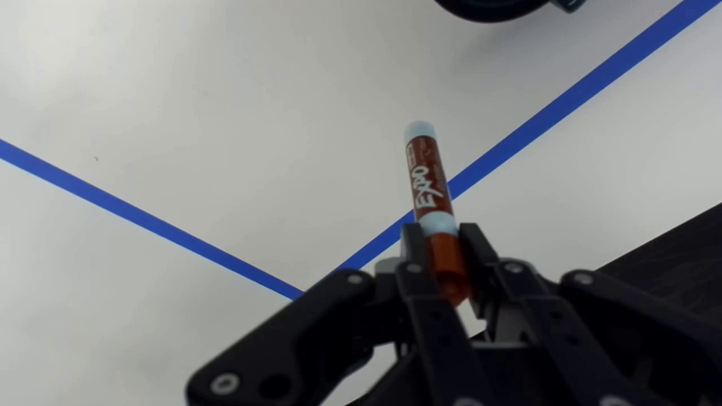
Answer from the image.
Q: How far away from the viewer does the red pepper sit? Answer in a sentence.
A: I can't spot any red pepper.
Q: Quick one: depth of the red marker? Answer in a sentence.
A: The distance from the camera to the red marker is 19.6 centimeters.
